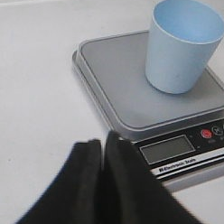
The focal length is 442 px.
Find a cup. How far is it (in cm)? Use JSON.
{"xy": [182, 45], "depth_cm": 42.0}
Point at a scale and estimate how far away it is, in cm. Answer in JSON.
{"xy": [166, 97], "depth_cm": 47.7}
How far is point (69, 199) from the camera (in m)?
0.088
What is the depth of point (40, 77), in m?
0.526
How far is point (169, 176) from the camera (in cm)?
42.5
